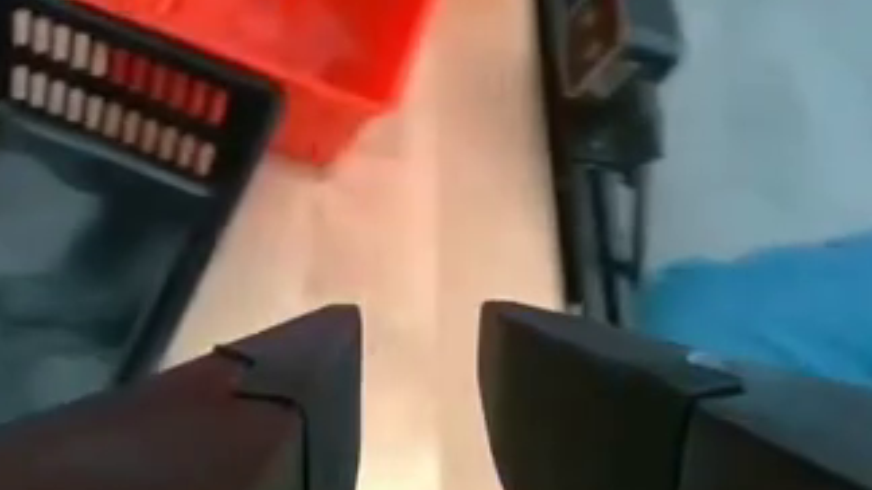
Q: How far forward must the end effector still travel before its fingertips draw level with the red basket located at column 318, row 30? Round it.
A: about 0.30 meters
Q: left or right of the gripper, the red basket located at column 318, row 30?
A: left
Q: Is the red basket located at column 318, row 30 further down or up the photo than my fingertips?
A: up
